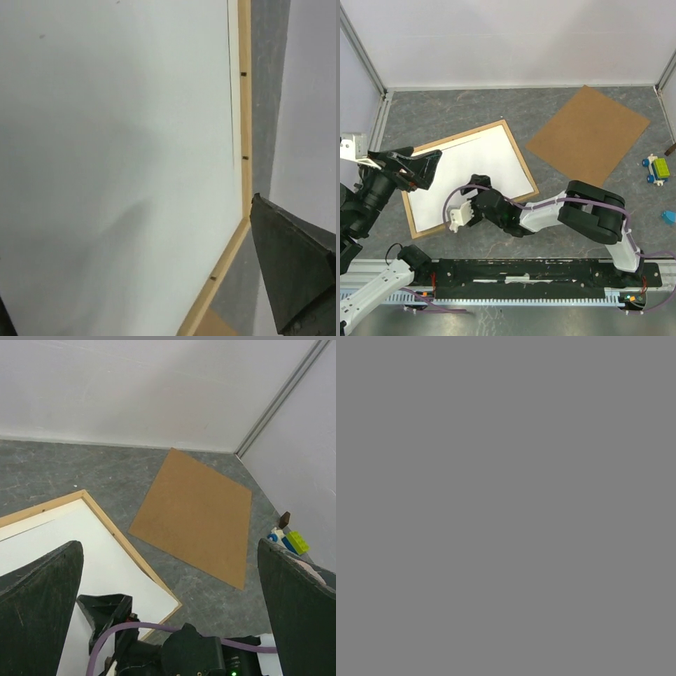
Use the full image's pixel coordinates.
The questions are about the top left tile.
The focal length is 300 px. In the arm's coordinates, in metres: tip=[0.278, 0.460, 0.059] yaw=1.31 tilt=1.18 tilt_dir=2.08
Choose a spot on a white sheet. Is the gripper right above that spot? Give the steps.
White sheet: at (85, 140)
Where the gripper would land: (97, 191)
Offset right in the image ≈ -0.008 m
Offset up in the image ≈ 0.029 m
Image right, in the arm's axes = (cos(yaw), sin(yaw)) = (cos(1.31), sin(1.31)) = (0.258, 0.966)
Image up, in the arm's axes = (-sin(yaw), cos(yaw)) = (-0.966, 0.258)
Move = offset right · image right + offset up · image up = -0.008 · (0.258, 0.966) + 0.029 · (-0.966, 0.258) = (-0.030, 0.000) m
Goal = tip + move = (0.278, 0.460) + (-0.030, 0.000) = (0.248, 0.460) m
Length of the move = √((-0.030)² + 0.000²) = 0.030 m
Lined up (within 0.02 m)? 0.030 ≥ 0.02, so no
